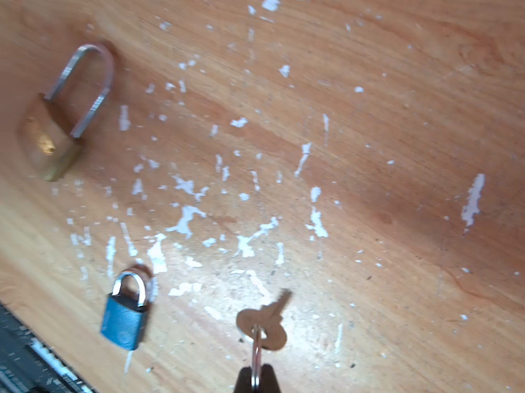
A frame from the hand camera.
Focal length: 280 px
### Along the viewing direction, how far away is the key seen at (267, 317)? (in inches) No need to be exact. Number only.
8

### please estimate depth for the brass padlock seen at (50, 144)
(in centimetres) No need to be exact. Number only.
24

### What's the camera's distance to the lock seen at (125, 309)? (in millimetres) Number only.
232

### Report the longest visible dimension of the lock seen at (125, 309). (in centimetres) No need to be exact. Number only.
6

